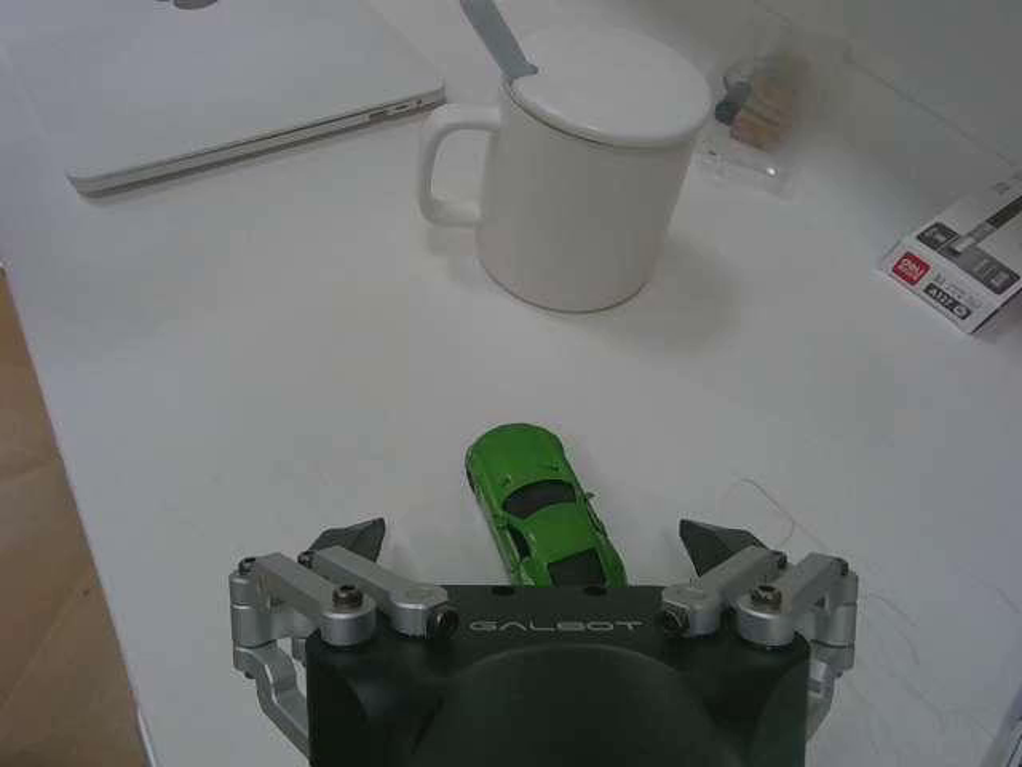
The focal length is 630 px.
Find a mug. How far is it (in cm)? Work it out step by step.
Location: (569, 219)
Endpoints: (418, 166), (665, 233)
Size in the image = √((665 - 418)² + (233 - 166)²) = 256 px
Real size ≈ 11.4 cm
Depth = focal length · real size / size in the image = 630 · 11.4 / 256 = 28.1 cm
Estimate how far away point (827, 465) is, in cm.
26.9
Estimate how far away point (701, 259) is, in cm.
33.6
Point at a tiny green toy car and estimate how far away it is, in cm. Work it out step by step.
Location: (548, 531)
Endpoints: (495, 539), (586, 492)
Size in the image = √((586 - 495)² + (539 - 492)²) = 102 px
Real size ≈ 3.7 cm
Depth = focal length · real size / size in the image = 630 · 3.7 / 102 = 22.9 cm
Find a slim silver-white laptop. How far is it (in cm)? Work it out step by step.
Location: (157, 88)
Endpoints: (38, 113), (388, 25)
Size in the image = √((388 - 38)² + (113 - 25)²) = 361 px
Real size ≈ 21.4 cm
Depth = focal length · real size / size in the image = 630 · 21.4 / 361 = 37.3 cm
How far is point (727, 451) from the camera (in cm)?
26.7
